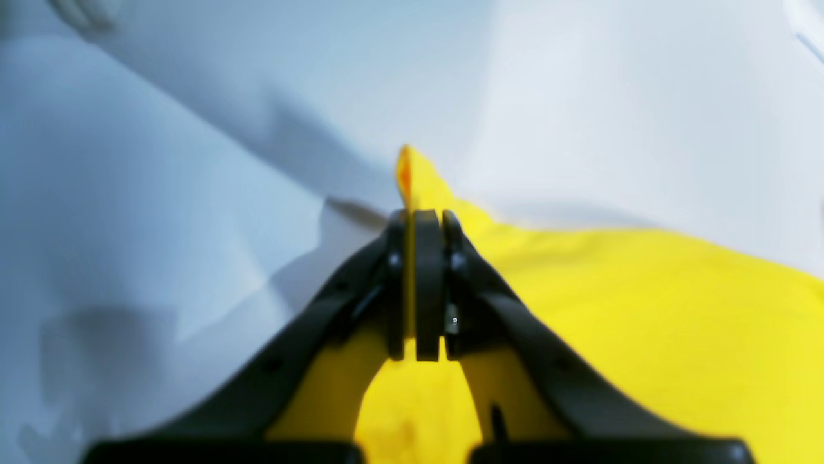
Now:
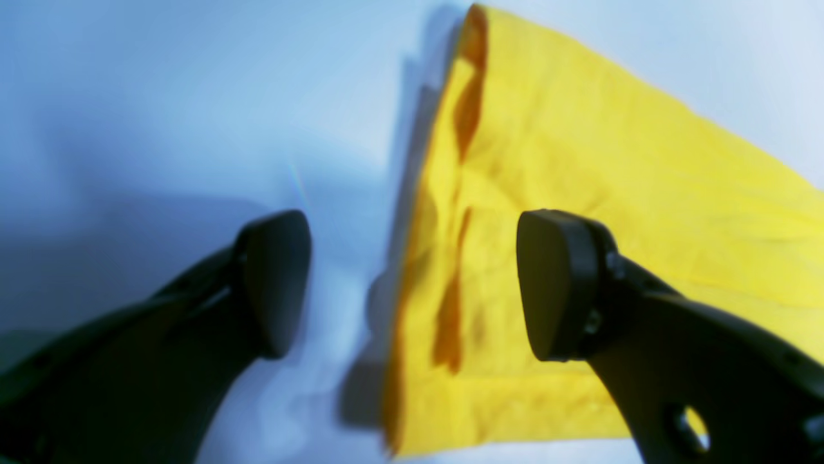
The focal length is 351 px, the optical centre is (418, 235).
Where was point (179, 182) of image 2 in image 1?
out of view
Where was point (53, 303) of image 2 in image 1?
out of view
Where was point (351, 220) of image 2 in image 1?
out of view
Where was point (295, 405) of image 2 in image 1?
out of view
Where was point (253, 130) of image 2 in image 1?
out of view
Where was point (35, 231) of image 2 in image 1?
out of view
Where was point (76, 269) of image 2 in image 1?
out of view
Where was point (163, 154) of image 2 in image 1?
out of view
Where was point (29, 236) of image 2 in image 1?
out of view
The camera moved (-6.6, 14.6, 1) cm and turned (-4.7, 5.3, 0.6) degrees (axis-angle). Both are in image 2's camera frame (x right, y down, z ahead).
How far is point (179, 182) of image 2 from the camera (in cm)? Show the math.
In image 1: out of view, so can't triangulate
Depth ≈ 11.7 cm
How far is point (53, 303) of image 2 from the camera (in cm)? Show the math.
In image 1: out of view, so can't triangulate
Depth ≈ 10.2 cm
